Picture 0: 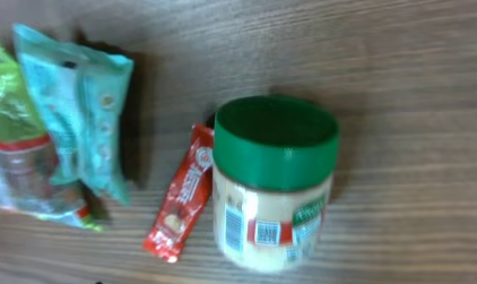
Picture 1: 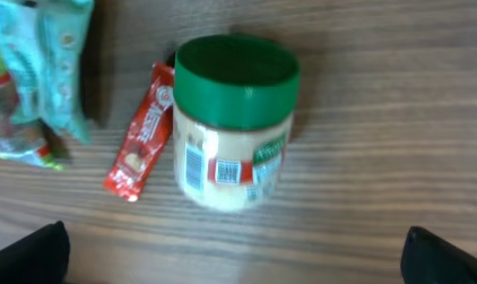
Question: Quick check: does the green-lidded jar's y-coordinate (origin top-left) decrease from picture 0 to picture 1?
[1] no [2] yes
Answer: 2

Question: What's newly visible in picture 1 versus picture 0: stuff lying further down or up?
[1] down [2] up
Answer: 1

